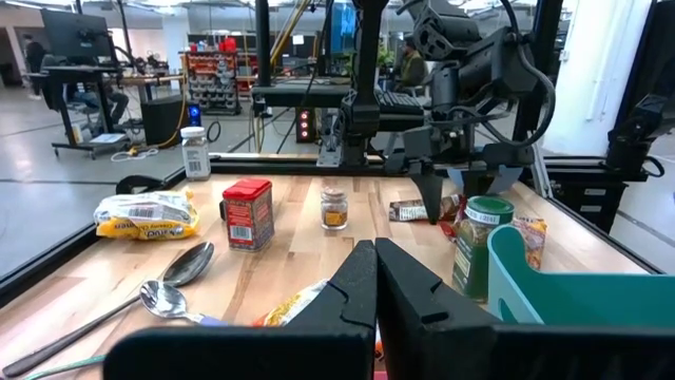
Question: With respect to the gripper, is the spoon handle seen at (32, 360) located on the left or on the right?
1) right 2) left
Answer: 2) left

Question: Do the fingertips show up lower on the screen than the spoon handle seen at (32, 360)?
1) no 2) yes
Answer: 1) no

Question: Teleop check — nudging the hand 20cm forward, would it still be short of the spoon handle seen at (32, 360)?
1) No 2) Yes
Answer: 1) No

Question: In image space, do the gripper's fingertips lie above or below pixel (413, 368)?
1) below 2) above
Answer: 2) above

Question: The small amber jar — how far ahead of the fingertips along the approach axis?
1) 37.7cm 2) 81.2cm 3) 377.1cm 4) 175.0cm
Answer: 1) 37.7cm

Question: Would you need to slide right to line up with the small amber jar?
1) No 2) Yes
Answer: 1) No

